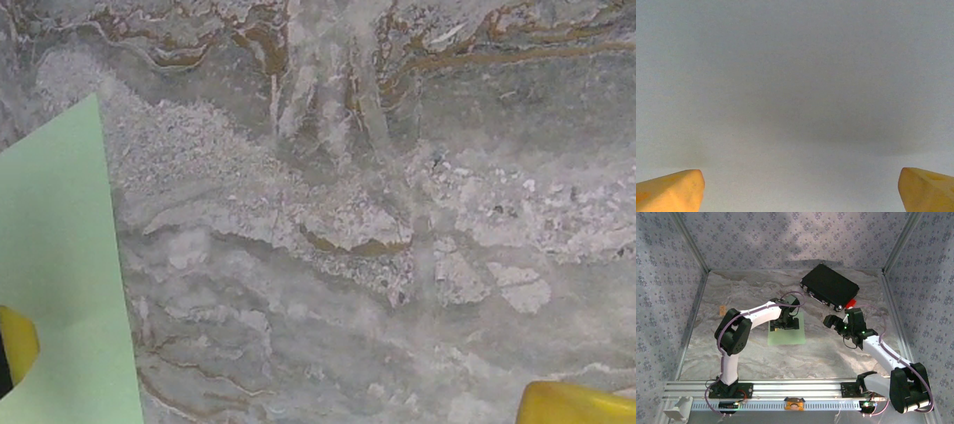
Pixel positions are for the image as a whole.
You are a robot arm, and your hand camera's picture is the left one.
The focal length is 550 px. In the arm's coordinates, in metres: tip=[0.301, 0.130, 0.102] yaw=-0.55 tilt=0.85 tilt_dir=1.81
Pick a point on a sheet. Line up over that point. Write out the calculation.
Sheet: at (56, 291)
Where the gripper would land: (436, 350)
Offset right in the image ≈ -0.193 m
Offset up in the image ≈ 0.015 m
Image right, in the arm's axes = (cos(yaw), sin(yaw)) = (cos(-0.55), sin(-0.55)) = (0.853, -0.523)
Image up, in the arm's axes = (-sin(yaw), cos(yaw)) = (0.523, 0.853)
Move = offset right × image right + offset up × image up = -0.193 × (0.853, -0.523) + 0.015 × (0.523, 0.853) = (-0.157, 0.114) m
Goal = tip + move = (0.301, 0.130) + (-0.157, 0.114) = (0.144, 0.244) m
Distance to move = √((-0.157)² + 0.114²) = 0.194 m
Already lined up (within 0.02 m)? 0.194 ≥ 0.02, so no
